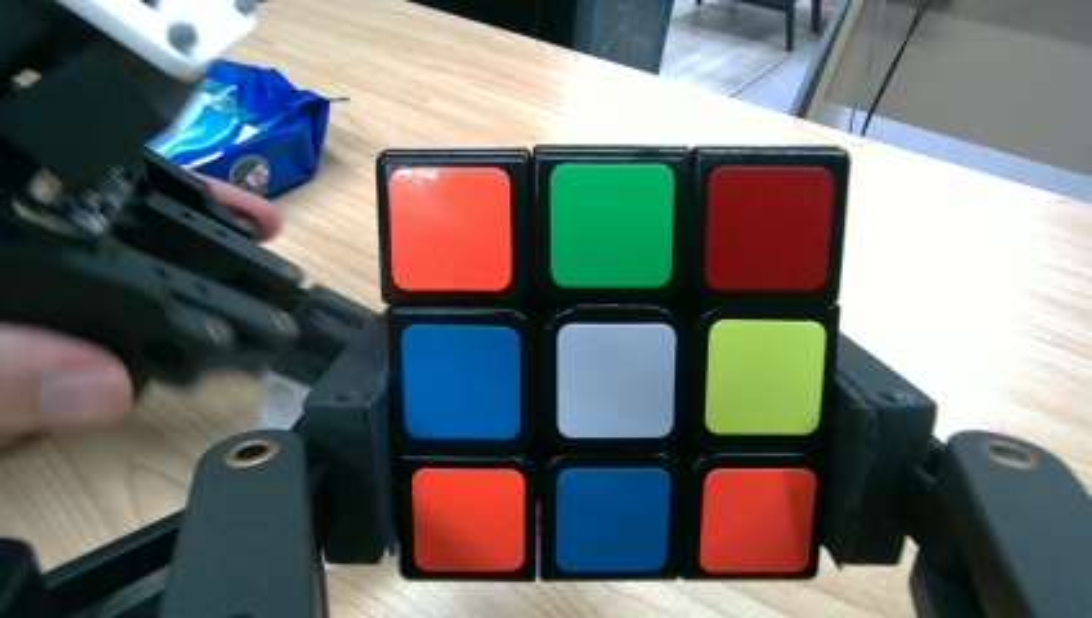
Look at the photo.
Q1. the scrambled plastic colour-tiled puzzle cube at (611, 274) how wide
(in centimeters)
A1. 5.9 cm

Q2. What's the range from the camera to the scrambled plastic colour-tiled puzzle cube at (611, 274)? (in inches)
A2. 2.9 in

